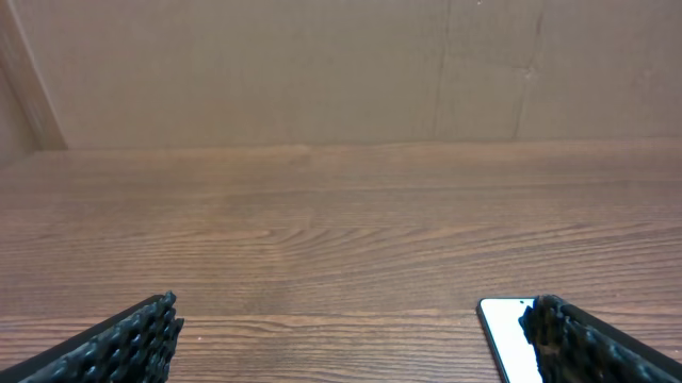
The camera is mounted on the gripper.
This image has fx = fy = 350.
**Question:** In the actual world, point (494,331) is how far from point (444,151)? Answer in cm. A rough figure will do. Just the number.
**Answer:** 36

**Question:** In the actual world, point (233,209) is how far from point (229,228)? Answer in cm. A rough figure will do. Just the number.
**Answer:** 4

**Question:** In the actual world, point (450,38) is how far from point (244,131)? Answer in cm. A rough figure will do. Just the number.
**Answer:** 37

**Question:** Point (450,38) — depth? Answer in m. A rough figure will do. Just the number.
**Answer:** 0.54

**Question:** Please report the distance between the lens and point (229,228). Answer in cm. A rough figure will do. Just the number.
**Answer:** 41

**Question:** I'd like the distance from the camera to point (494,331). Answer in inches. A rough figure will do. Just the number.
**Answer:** 11

